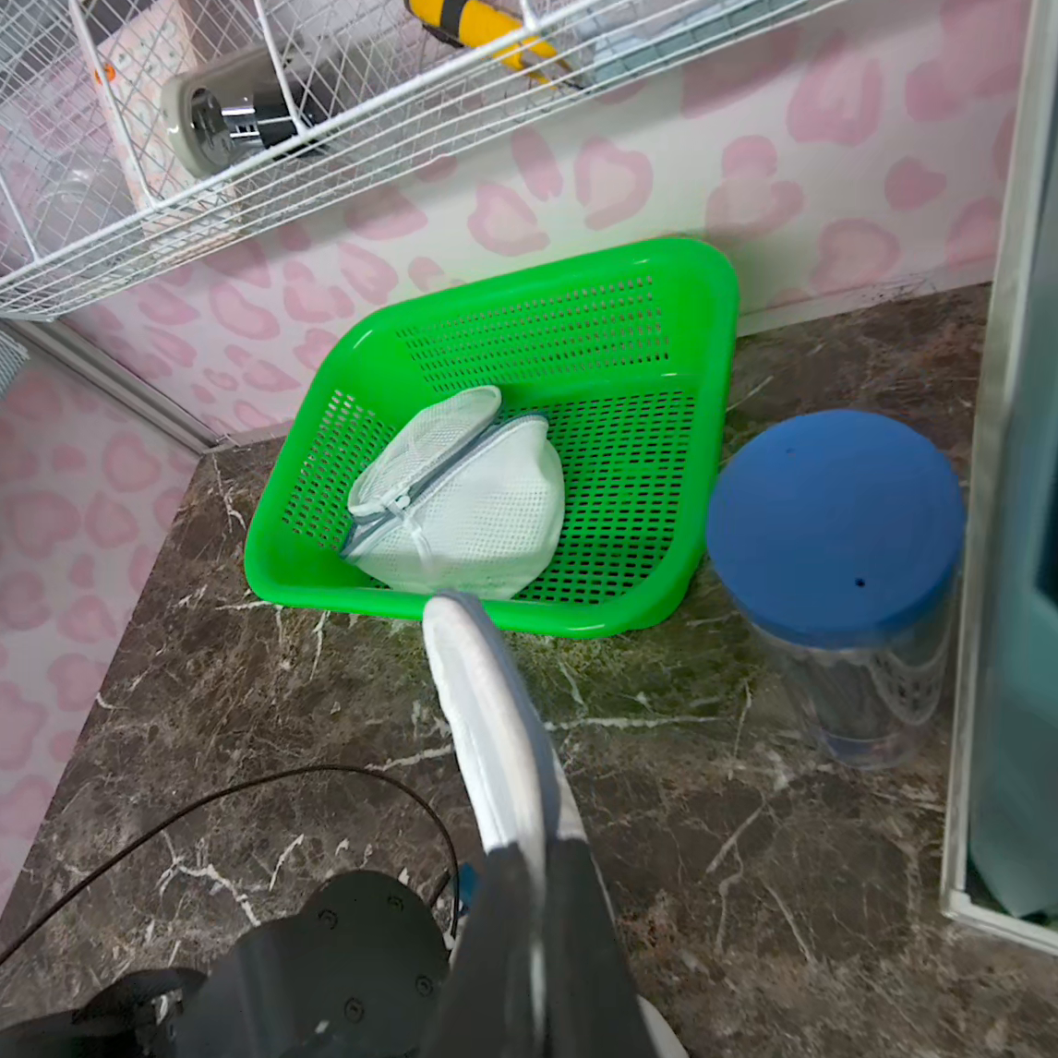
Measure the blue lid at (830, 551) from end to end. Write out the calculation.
Real size ≈ 6.9 cm
Opposite edges: (816, 646), (853, 411)
Size in the image = sqrt((853 - 816)^2 + (646 - 411)^2) = 238 px
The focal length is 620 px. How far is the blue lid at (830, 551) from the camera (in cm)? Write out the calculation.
Depth = focal length * real size / size in the image = 620 * 6.9 / 238 = 18.0 cm
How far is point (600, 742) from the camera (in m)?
0.395
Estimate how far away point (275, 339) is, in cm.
65.5
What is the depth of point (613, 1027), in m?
0.062
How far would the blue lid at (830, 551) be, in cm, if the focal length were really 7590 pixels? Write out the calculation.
Depth = focal length * real size / size in the image = 7590 * 6.9 / 238 = 220.0 cm
